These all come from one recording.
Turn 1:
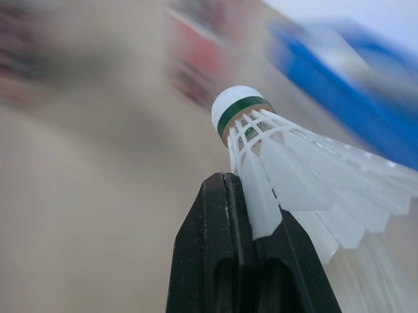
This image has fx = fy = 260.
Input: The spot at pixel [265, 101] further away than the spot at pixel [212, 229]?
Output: yes
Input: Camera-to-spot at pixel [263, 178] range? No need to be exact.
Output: 8 cm
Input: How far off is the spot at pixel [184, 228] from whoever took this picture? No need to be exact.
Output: 6 cm
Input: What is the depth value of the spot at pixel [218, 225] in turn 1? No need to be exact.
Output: 6 cm
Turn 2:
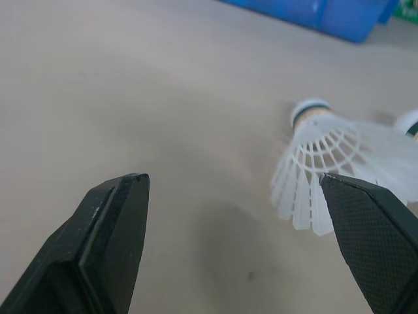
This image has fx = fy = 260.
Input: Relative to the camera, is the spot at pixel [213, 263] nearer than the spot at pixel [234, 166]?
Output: yes
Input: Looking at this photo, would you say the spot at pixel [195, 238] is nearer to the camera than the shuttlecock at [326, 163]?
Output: yes
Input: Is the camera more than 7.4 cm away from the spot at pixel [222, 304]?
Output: yes
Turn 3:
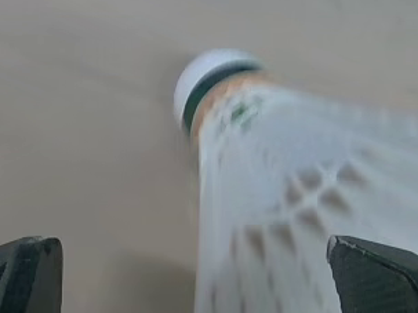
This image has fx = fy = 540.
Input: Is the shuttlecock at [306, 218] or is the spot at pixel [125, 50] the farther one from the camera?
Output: the spot at pixel [125, 50]
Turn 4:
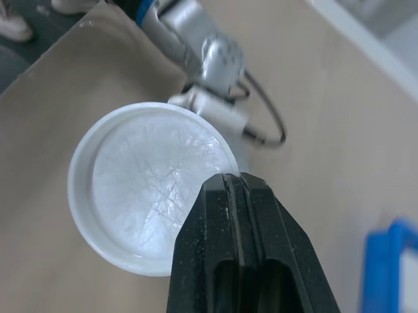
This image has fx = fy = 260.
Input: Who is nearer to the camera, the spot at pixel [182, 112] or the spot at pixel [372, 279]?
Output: the spot at pixel [182, 112]
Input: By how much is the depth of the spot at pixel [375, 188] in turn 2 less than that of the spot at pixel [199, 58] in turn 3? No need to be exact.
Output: 10 cm
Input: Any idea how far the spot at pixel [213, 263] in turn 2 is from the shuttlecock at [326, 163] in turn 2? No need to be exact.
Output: 10 cm
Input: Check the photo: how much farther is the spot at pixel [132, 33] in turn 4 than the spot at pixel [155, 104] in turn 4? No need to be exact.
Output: 23 cm
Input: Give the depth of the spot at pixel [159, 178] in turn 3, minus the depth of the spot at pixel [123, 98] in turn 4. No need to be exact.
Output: -16 cm
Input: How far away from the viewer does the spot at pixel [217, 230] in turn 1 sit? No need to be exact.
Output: 6 cm
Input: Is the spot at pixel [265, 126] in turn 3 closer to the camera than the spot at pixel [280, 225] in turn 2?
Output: no
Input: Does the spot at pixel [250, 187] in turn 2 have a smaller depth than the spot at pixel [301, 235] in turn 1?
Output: no
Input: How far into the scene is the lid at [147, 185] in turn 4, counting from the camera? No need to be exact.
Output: 11 cm
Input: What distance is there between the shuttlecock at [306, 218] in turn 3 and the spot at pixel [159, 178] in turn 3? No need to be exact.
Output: 4 cm
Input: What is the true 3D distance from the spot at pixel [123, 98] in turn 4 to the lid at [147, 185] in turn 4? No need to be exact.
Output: 22 cm
